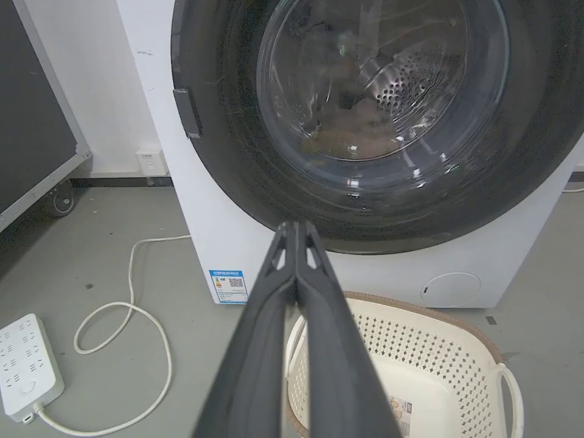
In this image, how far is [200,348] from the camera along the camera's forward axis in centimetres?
63.8

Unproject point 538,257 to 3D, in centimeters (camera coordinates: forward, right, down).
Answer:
(75.4, 65.4, 10.3)

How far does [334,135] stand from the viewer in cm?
45.5

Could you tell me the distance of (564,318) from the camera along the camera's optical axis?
619mm

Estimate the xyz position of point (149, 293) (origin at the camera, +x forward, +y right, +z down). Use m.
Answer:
(0.767, -0.362, 0.190)

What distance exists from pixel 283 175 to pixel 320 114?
0.11m

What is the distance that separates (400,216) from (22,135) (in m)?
1.07

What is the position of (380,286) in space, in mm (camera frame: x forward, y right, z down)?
(603, 180, 138)

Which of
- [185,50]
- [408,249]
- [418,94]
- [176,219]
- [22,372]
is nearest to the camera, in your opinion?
[185,50]

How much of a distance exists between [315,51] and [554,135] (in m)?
0.31

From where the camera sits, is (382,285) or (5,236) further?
(5,236)

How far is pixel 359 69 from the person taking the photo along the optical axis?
0.39 metres

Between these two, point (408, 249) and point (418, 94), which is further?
point (408, 249)

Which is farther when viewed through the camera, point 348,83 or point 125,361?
point 125,361

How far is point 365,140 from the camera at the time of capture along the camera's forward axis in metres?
0.45

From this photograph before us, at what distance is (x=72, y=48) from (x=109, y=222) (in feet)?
1.84

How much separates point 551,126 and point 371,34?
0.24 meters

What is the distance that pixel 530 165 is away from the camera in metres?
0.36

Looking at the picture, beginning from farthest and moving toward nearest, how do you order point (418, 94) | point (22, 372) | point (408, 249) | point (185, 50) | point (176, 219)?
point (176, 219)
point (22, 372)
point (408, 249)
point (418, 94)
point (185, 50)

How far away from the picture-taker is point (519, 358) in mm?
565

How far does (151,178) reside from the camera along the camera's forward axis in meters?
1.18

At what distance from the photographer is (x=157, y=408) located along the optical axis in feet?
1.81

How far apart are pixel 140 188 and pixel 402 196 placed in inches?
42.84
